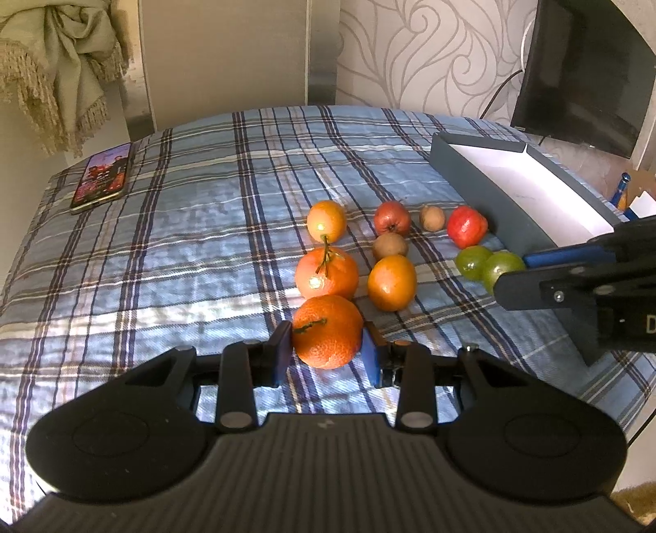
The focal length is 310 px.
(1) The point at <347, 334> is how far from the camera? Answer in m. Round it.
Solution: about 0.14 m
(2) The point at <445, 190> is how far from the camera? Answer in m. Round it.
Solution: about 0.31 m
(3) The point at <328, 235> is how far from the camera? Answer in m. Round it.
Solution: about 0.23 m
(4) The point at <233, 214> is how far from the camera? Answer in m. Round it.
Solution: about 0.26 m
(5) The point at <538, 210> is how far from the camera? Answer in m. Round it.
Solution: about 0.29 m
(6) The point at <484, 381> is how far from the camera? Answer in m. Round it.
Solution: about 0.07 m
